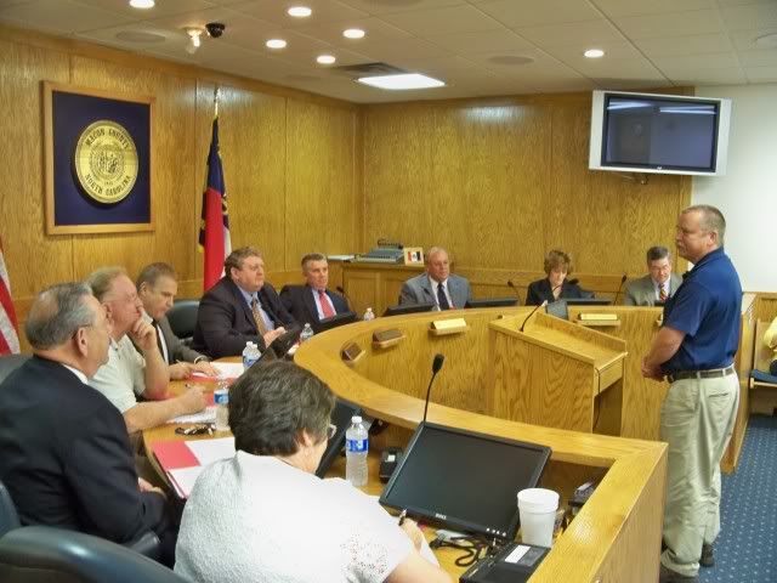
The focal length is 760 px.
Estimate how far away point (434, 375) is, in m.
2.197
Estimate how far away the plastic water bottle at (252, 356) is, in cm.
349.0
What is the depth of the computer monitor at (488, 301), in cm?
494.9
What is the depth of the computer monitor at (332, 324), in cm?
408.6
